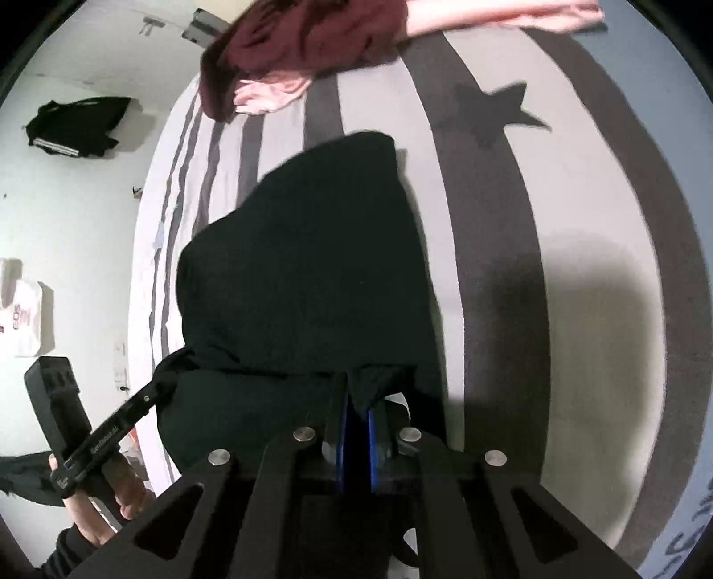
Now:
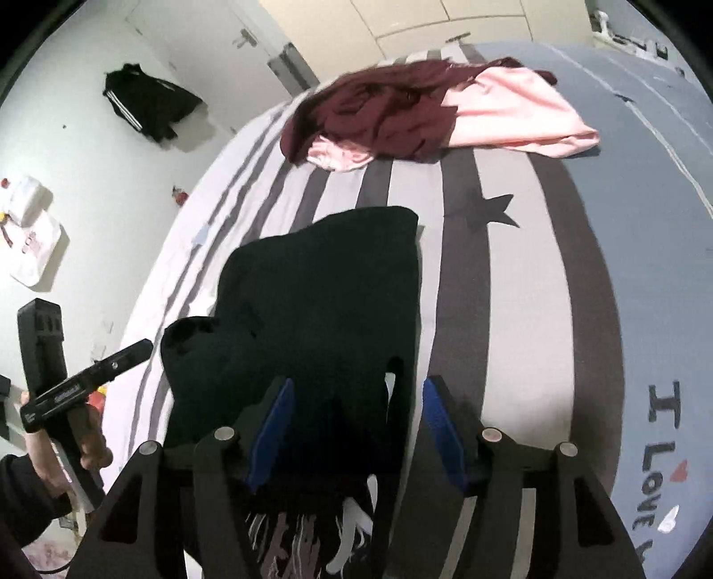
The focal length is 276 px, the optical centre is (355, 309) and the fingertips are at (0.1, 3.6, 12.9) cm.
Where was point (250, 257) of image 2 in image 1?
[199, 258]
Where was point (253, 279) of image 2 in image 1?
[212, 284]
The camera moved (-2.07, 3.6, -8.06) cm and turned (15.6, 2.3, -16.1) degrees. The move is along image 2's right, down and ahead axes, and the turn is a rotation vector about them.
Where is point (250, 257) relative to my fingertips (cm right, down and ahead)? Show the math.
Match in image 1: (199, 258)
Lens distortion: too large to triangulate
Depth ≈ 31.5 cm
Right of the camera ≈ -12.9 cm
Down from the camera ≈ -6.3 cm
Offset = (right, down, depth) − fingertips = (-12.9, -6.3, 31.5) − (0.1, 3.6, 12.9) = (-13.0, -9.9, 18.6) cm
If I closed now, would that point be between the fingertips? no
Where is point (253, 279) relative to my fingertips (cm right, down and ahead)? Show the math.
Match in image 1: (212, 284)
Lens distortion: too large to triangulate
Depth ≈ 28.9 cm
Right of the camera ≈ -11.3 cm
Down from the camera ≈ -3.4 cm
Offset = (right, down, depth) − fingertips = (-11.3, -3.4, 28.9) − (0.1, 3.6, 12.9) = (-11.4, -7.0, 16.0) cm
If I closed now, would that point be between the fingertips? no
